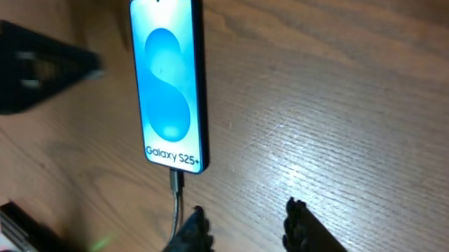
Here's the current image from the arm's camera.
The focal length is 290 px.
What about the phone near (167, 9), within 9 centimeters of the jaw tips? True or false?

false

